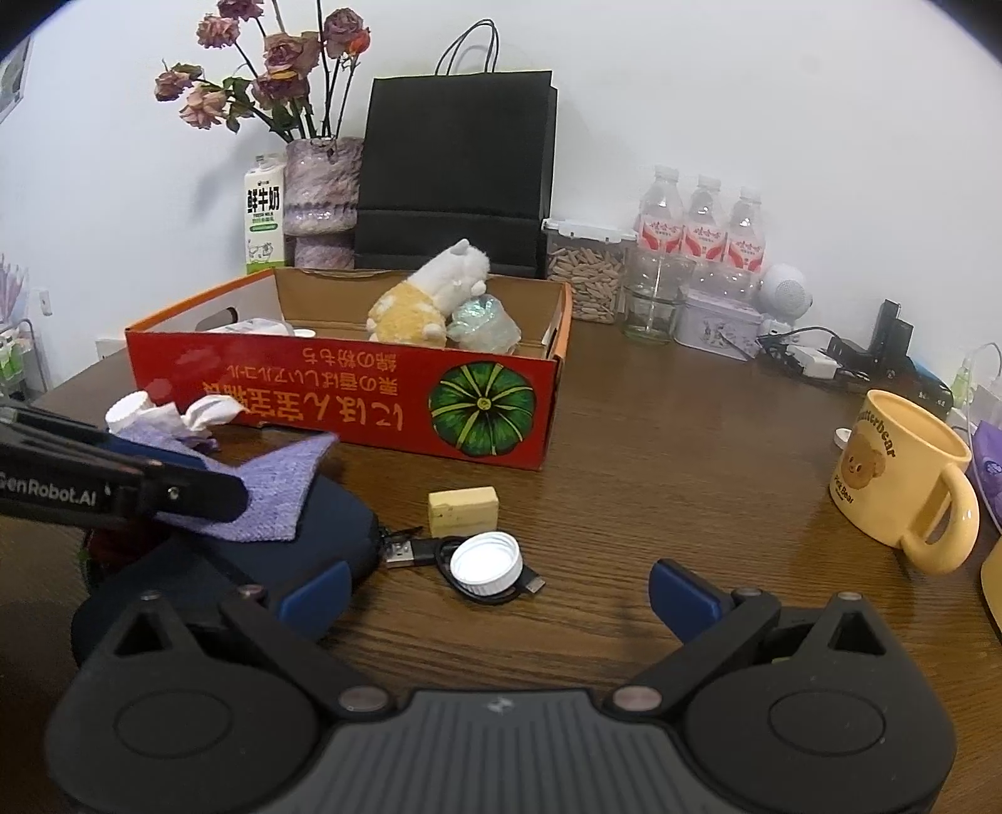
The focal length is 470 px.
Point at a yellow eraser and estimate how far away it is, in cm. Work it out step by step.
Pixel: (464, 509)
Endpoints: (427, 516), (499, 509)
Apparent span = sqrt((499 - 427)**2 + (516 - 509)**2) = 72 px
Physical span ~ 3.3 cm
Depth = focal length * physical span / apparent span = 470 * 3.3 / 72 = 21.5 cm
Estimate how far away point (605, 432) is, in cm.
32.4
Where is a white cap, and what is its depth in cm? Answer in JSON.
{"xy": [486, 563], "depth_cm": 18.9}
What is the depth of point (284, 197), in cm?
56.4
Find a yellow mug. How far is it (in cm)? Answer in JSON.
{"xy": [900, 474], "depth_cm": 21.1}
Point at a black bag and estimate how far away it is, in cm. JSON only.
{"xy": [458, 168], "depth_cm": 50.8}
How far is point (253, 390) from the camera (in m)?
0.270
